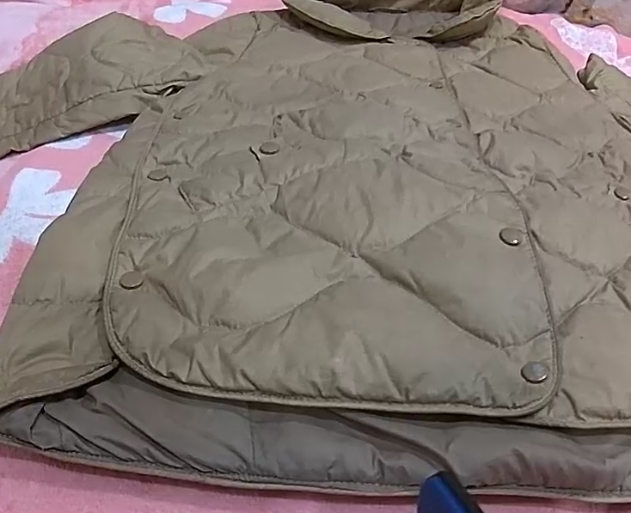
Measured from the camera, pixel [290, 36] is 55.7cm away.
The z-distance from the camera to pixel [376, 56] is 52.6cm.
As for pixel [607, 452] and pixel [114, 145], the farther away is pixel [114, 145].
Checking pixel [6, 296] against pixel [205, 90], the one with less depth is pixel [6, 296].
